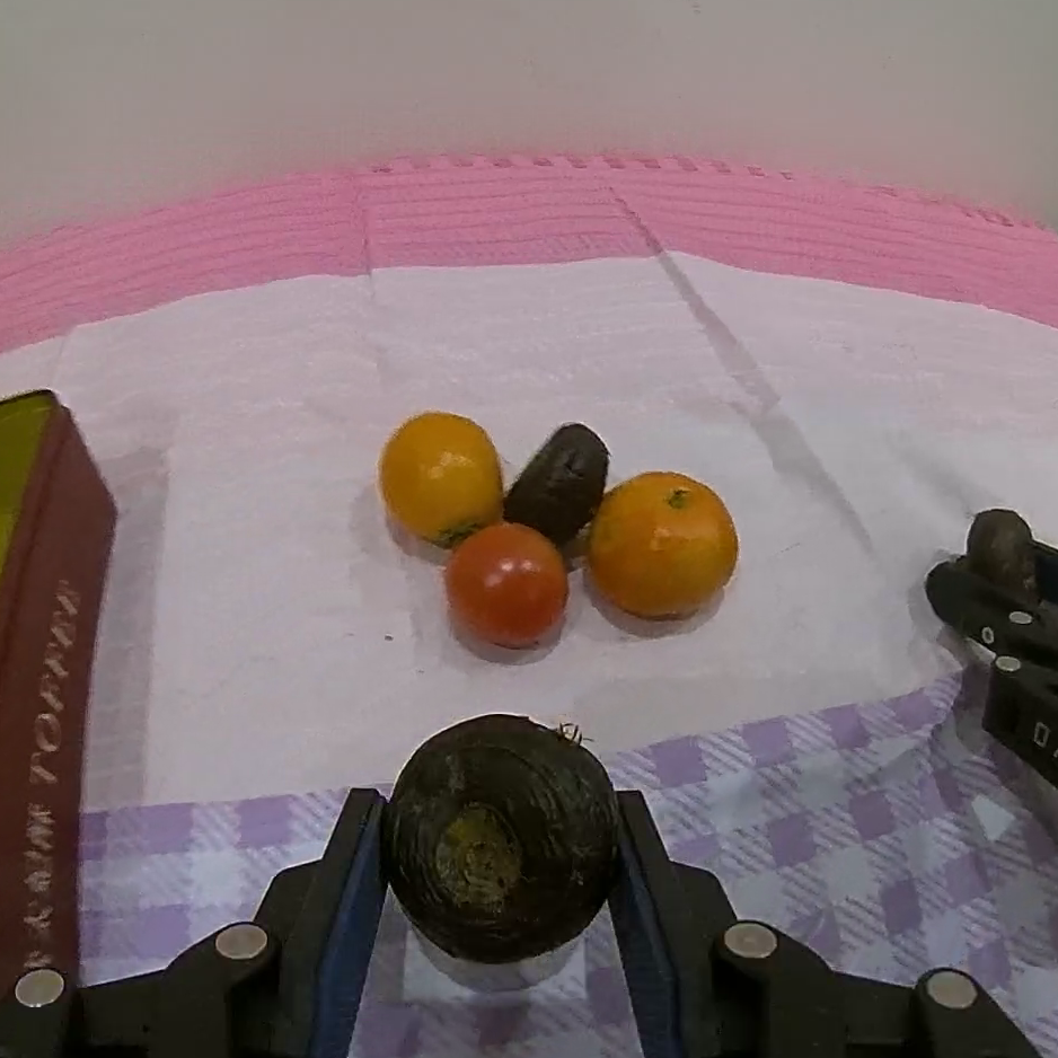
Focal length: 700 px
In terms of distance from the viewer, the dark round fruit at (499, 820) is, compared with the reddish fruit at (504, 575), closer.
The way the dark round fruit at (499, 820) must go, vertically in the frame, to land at the reddish fruit at (504, 575) is up.
